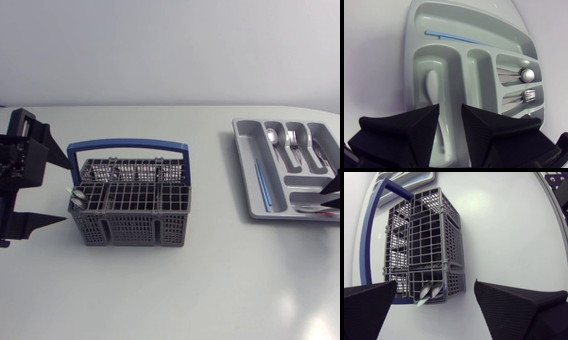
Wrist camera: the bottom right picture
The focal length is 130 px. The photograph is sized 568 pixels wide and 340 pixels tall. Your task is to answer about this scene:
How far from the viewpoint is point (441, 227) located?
8.13 inches

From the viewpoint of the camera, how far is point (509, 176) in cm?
29.6

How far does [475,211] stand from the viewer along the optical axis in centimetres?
31.8

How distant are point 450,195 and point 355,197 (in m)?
0.672

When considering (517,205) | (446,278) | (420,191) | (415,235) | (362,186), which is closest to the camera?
(446,278)

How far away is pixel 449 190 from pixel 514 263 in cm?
28.8

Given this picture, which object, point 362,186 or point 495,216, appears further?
point 362,186

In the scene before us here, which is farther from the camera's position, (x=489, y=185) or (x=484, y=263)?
(x=489, y=185)

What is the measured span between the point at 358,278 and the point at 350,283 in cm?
10.1

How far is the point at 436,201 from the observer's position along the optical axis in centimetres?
22.4

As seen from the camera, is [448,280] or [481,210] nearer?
[448,280]

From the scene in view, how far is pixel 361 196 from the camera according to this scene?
0.597 m

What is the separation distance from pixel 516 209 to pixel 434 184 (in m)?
0.289

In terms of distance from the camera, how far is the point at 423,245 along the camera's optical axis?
21.9cm

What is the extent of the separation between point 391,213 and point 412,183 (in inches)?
7.47

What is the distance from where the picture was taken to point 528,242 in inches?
10.20

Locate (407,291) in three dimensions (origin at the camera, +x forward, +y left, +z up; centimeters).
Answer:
(20.6, 8.5, -6.5)

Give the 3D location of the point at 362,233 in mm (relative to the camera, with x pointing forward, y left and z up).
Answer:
(134, 125, 30)

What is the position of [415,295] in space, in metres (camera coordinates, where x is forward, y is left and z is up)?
(0.202, 0.069, -0.069)

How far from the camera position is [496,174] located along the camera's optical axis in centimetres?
31.2

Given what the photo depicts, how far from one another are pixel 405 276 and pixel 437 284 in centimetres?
7.4

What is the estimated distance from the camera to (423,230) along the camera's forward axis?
22.3 centimetres

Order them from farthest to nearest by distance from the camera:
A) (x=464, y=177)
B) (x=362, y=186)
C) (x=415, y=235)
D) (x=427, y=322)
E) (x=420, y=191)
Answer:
(x=362, y=186), (x=420, y=191), (x=464, y=177), (x=427, y=322), (x=415, y=235)
